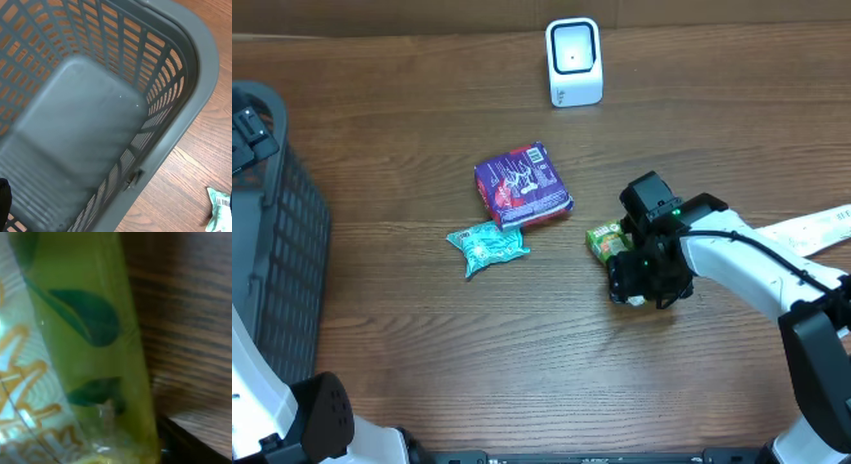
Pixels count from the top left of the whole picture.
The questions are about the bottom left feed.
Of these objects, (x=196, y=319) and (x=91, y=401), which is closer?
(x=91, y=401)

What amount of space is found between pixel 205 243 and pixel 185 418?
73 mm

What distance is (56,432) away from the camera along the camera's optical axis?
0.197ft

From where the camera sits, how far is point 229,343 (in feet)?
0.28

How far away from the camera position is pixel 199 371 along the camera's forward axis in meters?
0.09

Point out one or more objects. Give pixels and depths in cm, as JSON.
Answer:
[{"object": "green packet", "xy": [6, 348], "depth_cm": 5.2}]

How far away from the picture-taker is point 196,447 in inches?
2.68

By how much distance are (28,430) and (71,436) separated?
13 mm

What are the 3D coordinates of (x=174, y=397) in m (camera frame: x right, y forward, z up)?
(0.025, 0.099, -0.022)

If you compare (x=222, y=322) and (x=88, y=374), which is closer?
(x=88, y=374)

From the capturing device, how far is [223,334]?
3.32 inches

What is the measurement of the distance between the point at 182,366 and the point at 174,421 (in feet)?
0.10

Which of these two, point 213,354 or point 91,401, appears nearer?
point 91,401

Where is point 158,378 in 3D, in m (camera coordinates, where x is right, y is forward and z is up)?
(0.018, 0.096, -0.013)

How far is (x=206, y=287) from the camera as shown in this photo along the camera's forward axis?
7.7 cm

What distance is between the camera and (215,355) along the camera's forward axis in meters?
0.09

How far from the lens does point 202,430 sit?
106mm
